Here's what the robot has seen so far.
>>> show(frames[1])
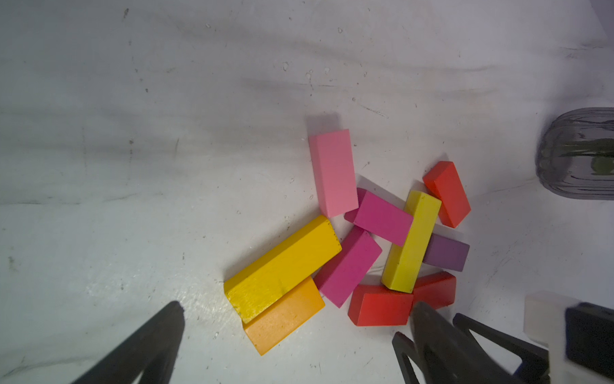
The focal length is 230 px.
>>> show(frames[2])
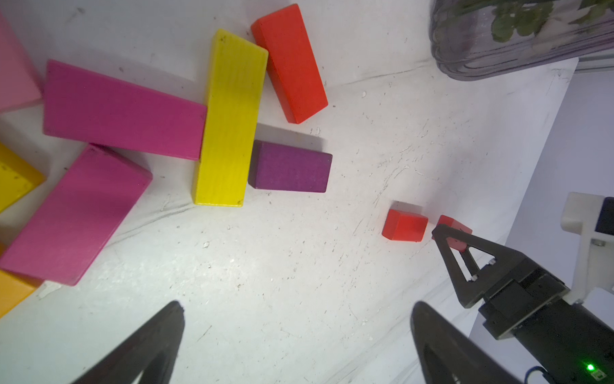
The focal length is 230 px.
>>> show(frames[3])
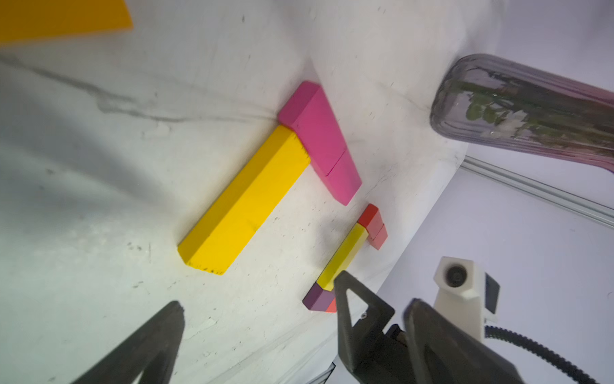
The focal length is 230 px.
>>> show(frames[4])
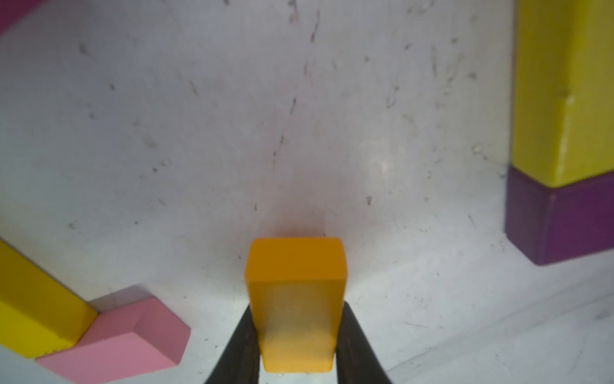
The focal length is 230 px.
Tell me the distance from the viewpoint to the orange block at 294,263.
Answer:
~6.9 cm
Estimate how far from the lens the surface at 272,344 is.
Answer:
~8.5 cm
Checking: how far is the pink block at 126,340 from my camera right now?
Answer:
~9.2 cm
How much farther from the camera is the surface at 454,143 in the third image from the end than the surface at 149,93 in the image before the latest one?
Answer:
20.5 cm
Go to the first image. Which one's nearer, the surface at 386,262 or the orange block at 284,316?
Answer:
the orange block at 284,316
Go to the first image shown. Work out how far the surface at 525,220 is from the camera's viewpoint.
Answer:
~30.7 cm
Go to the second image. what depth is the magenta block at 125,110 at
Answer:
~10.0 cm
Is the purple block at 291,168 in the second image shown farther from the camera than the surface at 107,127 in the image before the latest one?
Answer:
yes
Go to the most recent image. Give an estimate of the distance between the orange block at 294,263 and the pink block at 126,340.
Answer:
~8.2 cm
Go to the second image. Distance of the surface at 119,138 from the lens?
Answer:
~10.1 cm
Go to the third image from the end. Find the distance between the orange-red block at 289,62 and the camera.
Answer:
~13.7 cm
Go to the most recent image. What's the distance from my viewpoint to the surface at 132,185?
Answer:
~7.1 cm
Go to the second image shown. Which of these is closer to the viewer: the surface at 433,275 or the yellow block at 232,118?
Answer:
the yellow block at 232,118
